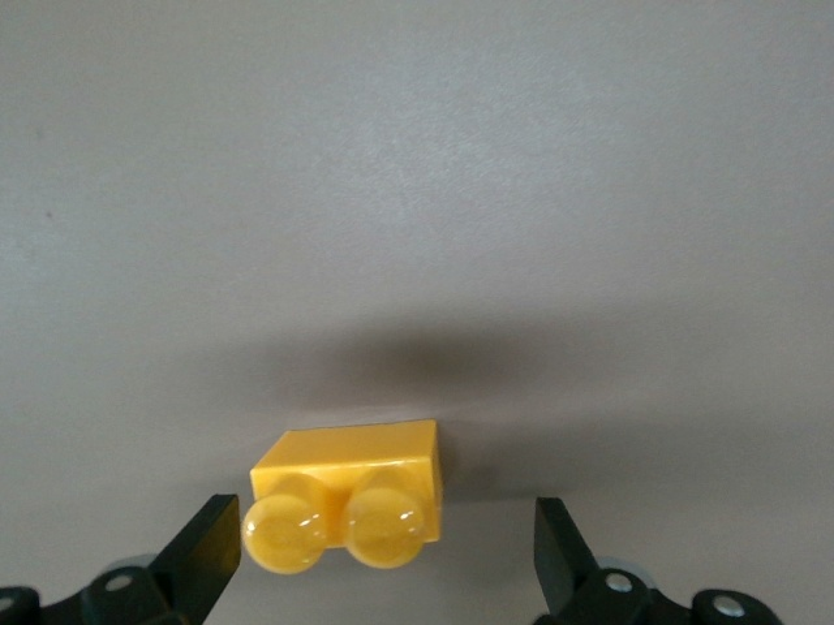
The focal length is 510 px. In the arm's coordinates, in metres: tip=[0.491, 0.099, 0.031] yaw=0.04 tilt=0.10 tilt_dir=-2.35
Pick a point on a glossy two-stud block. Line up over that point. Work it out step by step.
Glossy two-stud block: at (360, 487)
Going straight down, the gripper lands at: (389, 508)
Offset right in the image ≈ -0.008 m
Offset up in the image ≈ 0.009 m
Image right, in the arm's axes = (cos(yaw), sin(yaw)) = (cos(0.04), sin(0.04)) = (0.999, 0.040)
Image up, in the arm's axes = (-sin(yaw), cos(yaw)) = (-0.040, 0.999)
Move = offset right × image right + offset up × image up = -0.008 × (0.999, 0.040) + 0.009 × (-0.040, 0.999) = (-0.008, 0.009) m
Target = tip + move = (0.491, 0.099) + (-0.008, 0.009) = (0.483, 0.108) m
Distance to move = √((-0.008)² + 0.009²) = 0.012 m
Lined up before the move (within 0.02 m)? 0.012 < 0.02, so yes
